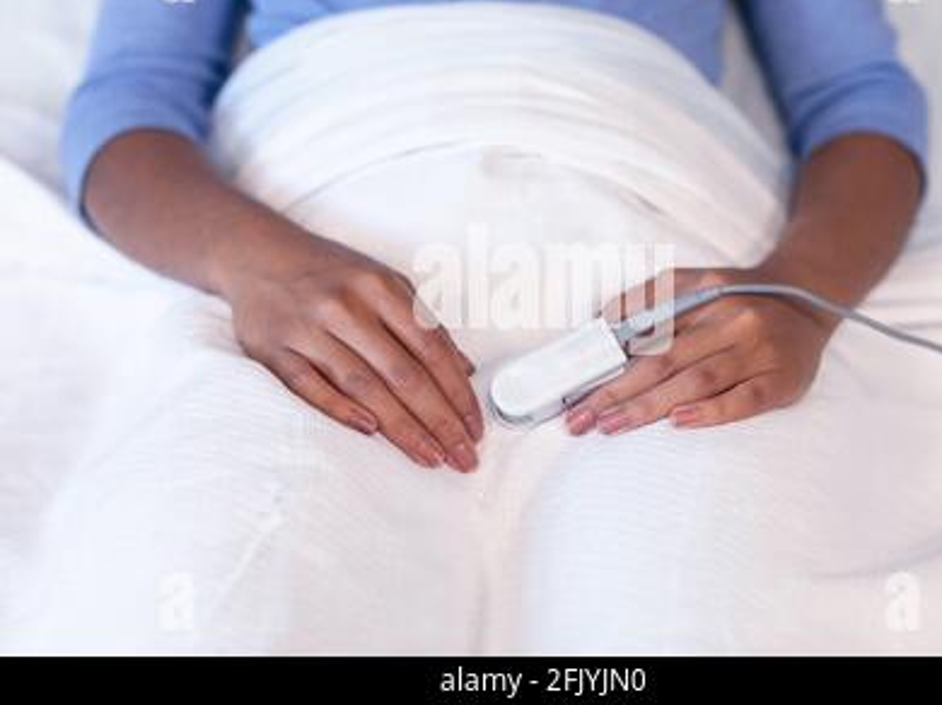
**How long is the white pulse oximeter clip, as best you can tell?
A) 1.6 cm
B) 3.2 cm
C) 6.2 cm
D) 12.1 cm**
C

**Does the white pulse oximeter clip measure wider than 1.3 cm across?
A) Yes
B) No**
A

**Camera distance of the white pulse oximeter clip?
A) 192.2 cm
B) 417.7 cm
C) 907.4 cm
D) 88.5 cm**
D

